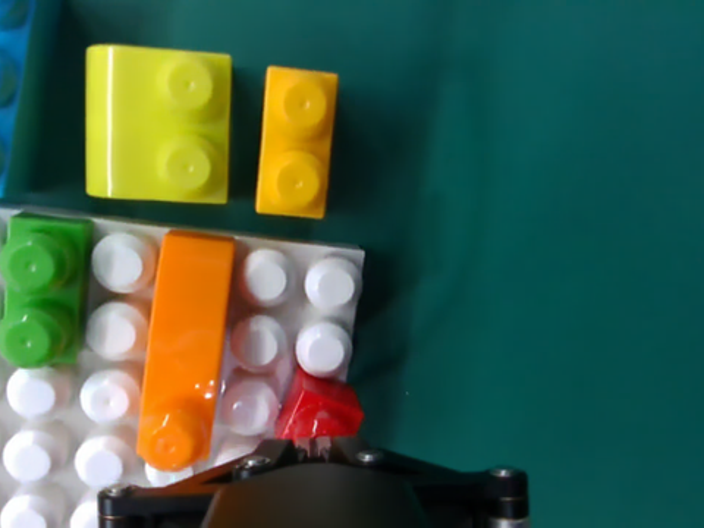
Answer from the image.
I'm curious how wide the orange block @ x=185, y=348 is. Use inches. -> 1.3
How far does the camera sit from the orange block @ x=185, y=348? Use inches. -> 11.4
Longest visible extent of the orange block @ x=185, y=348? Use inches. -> 4.0
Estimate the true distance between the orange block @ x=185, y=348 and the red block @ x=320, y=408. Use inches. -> 2.6
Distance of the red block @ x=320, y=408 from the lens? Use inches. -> 11.8
